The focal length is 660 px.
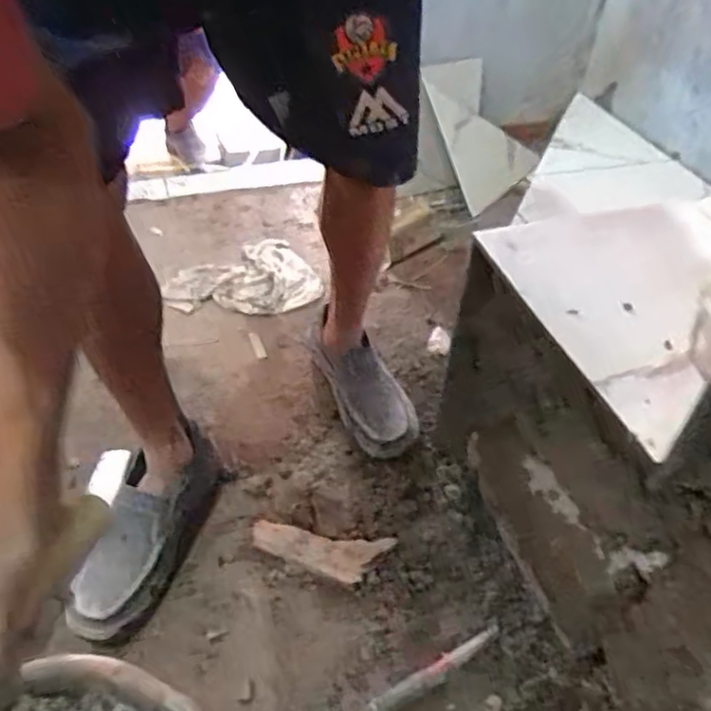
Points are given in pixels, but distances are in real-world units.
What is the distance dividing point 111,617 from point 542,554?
0.463 metres

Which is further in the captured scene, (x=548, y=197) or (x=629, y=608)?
(x=548, y=197)

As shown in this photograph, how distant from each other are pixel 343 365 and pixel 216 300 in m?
0.314

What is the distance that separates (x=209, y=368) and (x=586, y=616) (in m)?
0.653

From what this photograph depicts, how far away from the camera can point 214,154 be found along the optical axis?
68.75 inches

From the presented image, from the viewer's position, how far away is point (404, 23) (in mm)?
569

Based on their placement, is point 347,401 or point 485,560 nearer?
point 485,560

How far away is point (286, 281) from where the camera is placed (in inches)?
44.98

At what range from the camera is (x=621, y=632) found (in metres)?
0.604

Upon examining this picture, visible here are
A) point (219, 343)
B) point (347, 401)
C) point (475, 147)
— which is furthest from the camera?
point (475, 147)

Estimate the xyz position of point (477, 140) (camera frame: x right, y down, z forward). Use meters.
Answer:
(0.250, -0.440, 1.347)

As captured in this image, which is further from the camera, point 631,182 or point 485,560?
point 631,182

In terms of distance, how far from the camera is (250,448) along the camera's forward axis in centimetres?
89.9

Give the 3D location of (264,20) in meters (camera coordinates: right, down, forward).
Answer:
(-0.077, -0.281, 0.551)

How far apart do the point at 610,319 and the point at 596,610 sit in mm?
283

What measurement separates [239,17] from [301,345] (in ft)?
1.885

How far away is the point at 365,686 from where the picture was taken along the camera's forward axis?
688 mm

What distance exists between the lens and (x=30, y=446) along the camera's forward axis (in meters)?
0.338

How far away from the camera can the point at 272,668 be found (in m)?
0.699

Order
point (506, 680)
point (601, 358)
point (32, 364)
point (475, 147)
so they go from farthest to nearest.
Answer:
point (475, 147) → point (506, 680) → point (601, 358) → point (32, 364)

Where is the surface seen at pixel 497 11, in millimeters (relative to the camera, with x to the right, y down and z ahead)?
(263, -637, 1218)

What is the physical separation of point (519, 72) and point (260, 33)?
88.9 cm

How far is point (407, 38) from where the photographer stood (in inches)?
22.64
